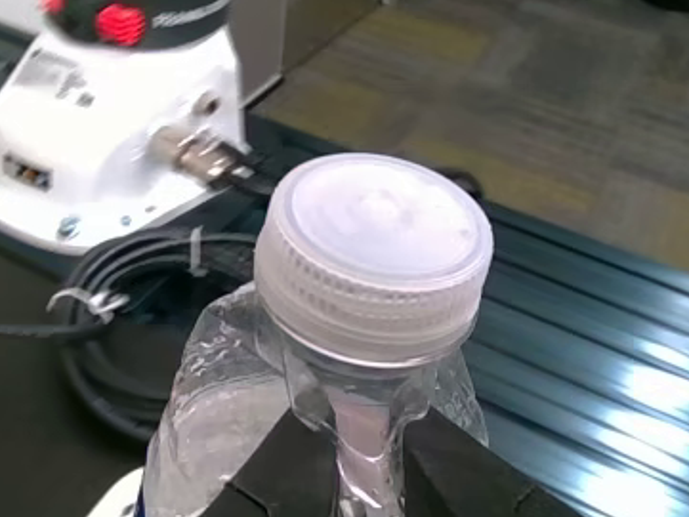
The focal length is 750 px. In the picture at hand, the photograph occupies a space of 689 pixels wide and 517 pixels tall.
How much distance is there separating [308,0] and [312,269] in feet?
8.49

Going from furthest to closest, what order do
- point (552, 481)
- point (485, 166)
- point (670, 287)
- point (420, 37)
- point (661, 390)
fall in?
1. point (420, 37)
2. point (485, 166)
3. point (670, 287)
4. point (661, 390)
5. point (552, 481)

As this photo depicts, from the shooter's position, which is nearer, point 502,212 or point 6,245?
point 6,245

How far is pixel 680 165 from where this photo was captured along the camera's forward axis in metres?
2.42

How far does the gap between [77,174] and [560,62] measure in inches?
107.38

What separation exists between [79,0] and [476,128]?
2091 millimetres

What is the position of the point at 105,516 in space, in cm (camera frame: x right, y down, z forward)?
(-10.1, 10.9, 30.2)

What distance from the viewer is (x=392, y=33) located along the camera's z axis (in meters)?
2.93

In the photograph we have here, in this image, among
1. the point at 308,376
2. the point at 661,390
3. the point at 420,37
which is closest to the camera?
the point at 308,376

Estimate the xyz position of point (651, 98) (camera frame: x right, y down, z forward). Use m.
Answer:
(1.089, -0.568, 2.767)

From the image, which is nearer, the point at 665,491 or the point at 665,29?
the point at 665,491

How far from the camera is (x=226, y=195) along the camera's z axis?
538 millimetres

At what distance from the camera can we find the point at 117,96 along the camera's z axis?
1.525 ft

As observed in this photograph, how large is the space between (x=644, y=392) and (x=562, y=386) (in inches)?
2.04

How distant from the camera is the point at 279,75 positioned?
2546 millimetres

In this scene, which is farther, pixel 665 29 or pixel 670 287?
pixel 665 29

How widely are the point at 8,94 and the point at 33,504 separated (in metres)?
0.27

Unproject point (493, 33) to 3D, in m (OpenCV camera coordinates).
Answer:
(0.582, -0.887, 3.040)

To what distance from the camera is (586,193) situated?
87.72 inches

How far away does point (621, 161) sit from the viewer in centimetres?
240.0

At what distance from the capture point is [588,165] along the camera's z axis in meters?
2.36

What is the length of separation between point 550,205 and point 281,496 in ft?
7.14

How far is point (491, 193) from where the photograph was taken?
7.120ft
